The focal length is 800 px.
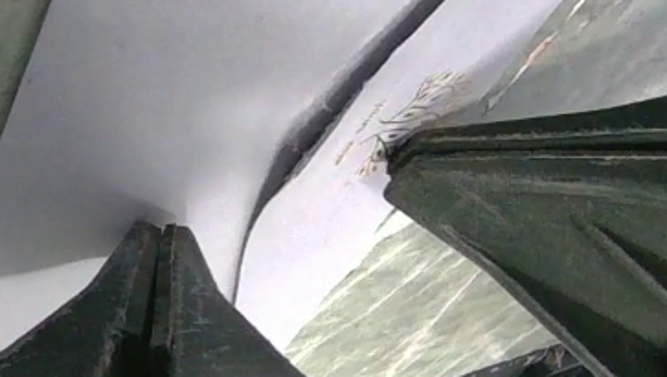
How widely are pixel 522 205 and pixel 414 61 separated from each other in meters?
0.036

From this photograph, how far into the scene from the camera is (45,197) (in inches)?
4.82

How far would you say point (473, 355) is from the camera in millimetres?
391

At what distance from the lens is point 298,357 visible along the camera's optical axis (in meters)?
0.255

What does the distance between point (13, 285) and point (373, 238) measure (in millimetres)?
101

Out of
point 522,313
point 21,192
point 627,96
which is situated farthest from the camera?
point 522,313

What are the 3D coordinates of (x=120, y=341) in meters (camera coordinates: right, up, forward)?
(-0.024, -0.017, 0.087)

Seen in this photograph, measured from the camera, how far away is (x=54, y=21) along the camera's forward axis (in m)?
0.097

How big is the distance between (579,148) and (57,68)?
0.342 ft

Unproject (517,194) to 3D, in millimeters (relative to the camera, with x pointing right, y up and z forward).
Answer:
(35, -1, 162)

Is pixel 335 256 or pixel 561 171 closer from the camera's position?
pixel 561 171

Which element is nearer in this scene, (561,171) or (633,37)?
(561,171)

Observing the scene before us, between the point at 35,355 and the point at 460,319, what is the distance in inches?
10.08

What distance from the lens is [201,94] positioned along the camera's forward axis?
0.125 meters

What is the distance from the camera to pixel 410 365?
34.0cm

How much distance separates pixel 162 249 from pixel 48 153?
0.079 ft

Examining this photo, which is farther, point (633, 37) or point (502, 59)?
point (633, 37)

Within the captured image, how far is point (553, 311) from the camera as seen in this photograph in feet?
0.582

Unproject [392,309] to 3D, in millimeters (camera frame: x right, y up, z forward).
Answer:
(18, -39, 270)

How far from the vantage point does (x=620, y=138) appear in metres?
0.162

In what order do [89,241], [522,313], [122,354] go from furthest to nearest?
[522,313] → [89,241] → [122,354]

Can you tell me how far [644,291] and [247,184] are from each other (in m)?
0.083

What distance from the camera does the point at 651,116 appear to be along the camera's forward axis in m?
0.162
